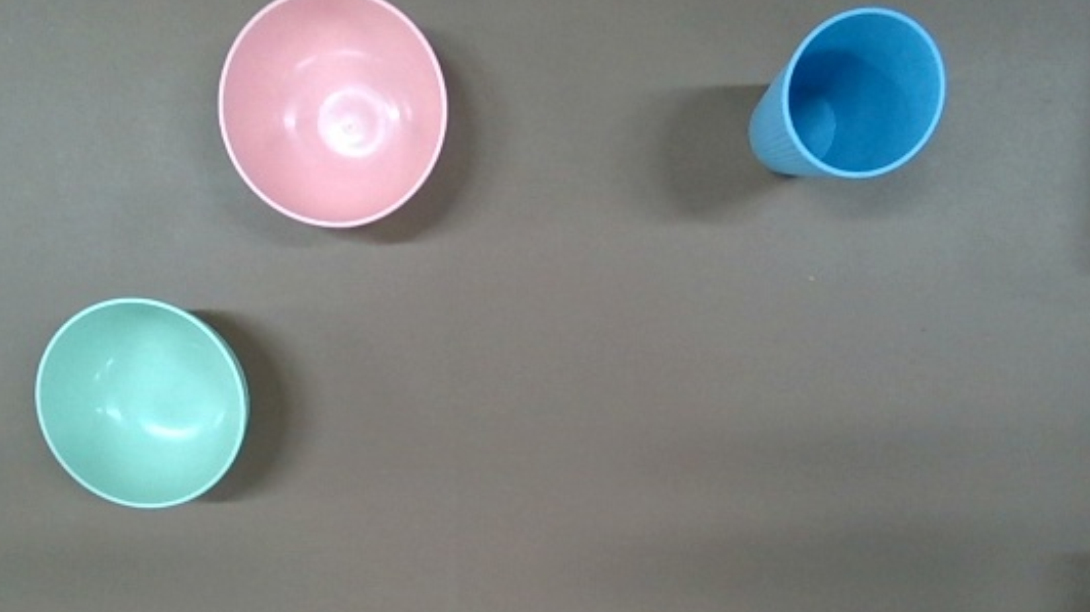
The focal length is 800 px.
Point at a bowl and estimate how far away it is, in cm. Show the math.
Location: (332, 84)
Endpoints: (220, 106), (445, 106)
Size in the image = 445 - 220 = 225 px
True size ≈ 13.4 cm
Distance from the camera = focal length * true size / size in the image = 800 * 13.4 / 225 = 47.6 cm
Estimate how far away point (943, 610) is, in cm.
56.1
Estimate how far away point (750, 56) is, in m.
0.499
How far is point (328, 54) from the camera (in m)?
0.489
